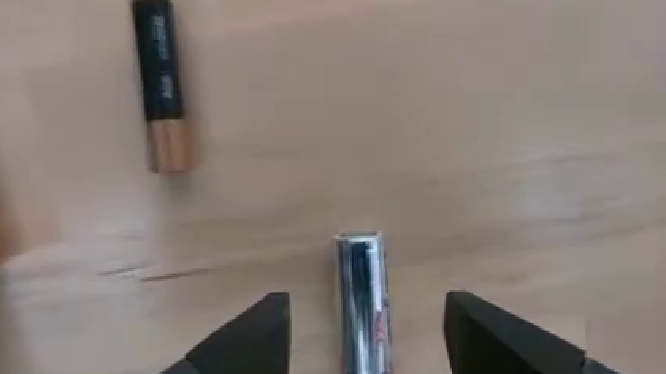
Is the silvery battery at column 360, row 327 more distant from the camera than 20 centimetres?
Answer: no
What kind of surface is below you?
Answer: It's a light-coloured surface that looks like wood.
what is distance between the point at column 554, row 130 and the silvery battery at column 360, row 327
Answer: 7.4 centimetres
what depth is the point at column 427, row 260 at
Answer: 14.1 centimetres
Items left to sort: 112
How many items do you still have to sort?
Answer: 112 items
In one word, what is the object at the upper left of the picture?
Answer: Battery
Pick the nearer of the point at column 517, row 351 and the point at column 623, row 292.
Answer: the point at column 517, row 351
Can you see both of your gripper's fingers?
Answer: Yes, both of my gripper's fingers are in view.
